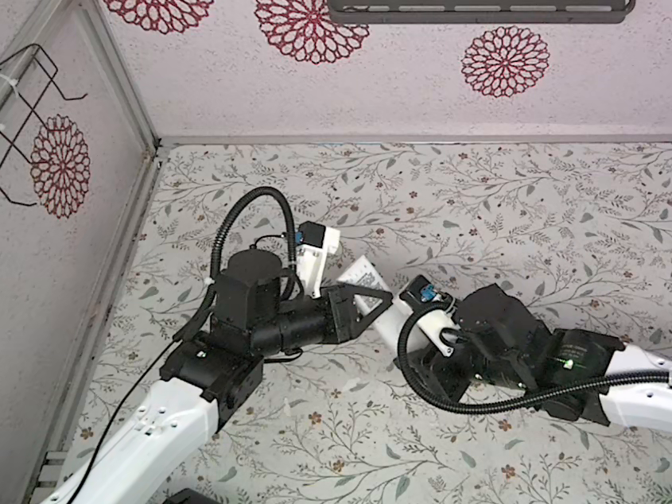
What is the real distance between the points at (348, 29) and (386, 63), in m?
0.104
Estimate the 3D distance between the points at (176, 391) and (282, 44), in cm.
72.3
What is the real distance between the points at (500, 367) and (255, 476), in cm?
41.9
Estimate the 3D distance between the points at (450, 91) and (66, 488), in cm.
92.8
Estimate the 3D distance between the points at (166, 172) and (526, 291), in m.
0.742
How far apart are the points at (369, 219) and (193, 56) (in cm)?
45.3
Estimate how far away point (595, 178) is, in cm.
117.4
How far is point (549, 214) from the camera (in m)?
1.121
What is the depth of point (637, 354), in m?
0.553
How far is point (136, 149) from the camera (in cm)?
125.2
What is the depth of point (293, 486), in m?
0.814
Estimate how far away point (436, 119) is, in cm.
125.8
